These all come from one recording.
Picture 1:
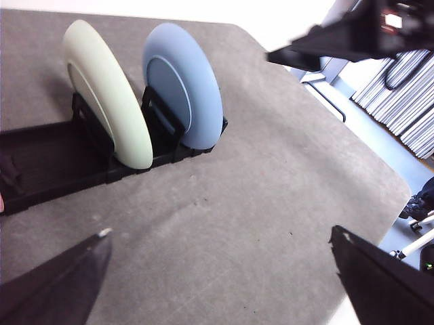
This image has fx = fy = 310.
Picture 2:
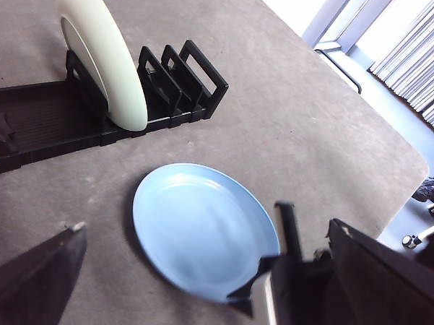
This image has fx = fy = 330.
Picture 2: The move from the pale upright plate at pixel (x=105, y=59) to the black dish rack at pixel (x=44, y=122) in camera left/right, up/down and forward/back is 11.2 centimeters to the left, 5.6 centimeters down and 10.3 centimeters forward.
